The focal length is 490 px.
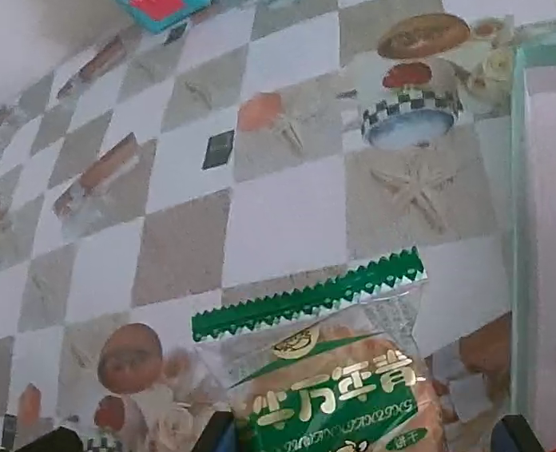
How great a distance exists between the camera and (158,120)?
1.134ft

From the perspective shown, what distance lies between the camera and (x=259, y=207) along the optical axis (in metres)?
0.256

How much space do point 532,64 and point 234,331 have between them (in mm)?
172

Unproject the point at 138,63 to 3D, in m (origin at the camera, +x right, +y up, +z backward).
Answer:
(-0.127, 0.145, -0.410)

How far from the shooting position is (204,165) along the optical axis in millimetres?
294

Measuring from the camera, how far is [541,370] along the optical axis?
0.493ft

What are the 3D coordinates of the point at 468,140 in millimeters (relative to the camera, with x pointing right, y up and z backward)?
(86, 41, -213)

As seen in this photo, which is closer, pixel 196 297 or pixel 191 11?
pixel 196 297

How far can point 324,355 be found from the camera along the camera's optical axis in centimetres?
10.7

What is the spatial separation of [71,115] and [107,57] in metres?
0.069

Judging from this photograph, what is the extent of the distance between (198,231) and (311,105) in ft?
0.308

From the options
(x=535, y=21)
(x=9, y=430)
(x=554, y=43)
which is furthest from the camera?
(x=9, y=430)

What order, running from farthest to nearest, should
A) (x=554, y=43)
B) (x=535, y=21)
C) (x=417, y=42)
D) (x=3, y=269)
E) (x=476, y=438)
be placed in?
(x=3, y=269) > (x=417, y=42) > (x=535, y=21) > (x=554, y=43) > (x=476, y=438)

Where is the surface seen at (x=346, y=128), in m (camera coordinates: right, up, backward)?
(0.034, 0.052, -0.252)

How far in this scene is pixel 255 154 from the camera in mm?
276

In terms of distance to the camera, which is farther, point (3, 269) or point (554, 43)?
point (3, 269)

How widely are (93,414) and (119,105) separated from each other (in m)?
0.247

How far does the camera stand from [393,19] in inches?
10.91

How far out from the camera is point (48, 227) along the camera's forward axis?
36.4cm

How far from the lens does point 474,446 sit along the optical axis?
153 mm

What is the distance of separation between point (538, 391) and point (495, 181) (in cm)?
9.3

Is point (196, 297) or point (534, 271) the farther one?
point (196, 297)

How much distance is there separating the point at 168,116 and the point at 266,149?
106 millimetres
